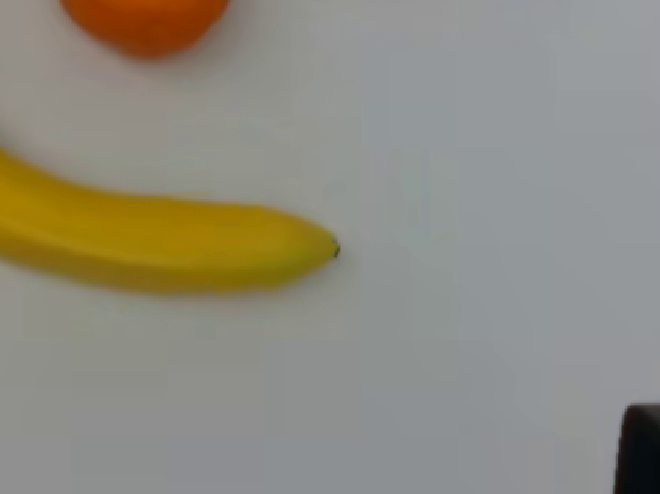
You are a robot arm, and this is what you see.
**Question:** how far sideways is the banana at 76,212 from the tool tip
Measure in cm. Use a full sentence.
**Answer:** Centering the tool tip on the banana at 76,212 calls for a sideways translation of 7.2 centimetres to the left.

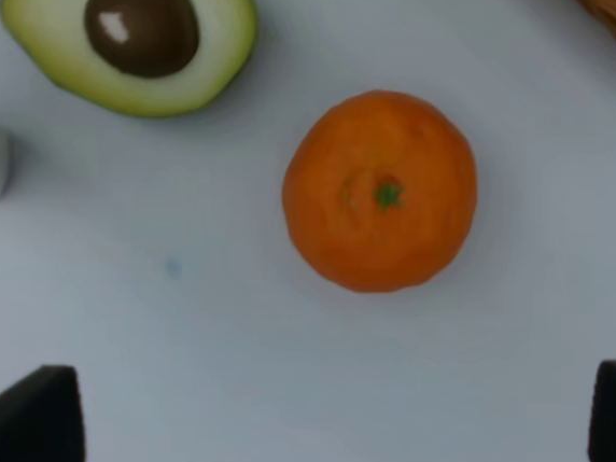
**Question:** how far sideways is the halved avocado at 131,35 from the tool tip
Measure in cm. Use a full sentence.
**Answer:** Centering the tool tip on the halved avocado at 131,35 calls for a sideways translation of 6.6 centimetres to the left.

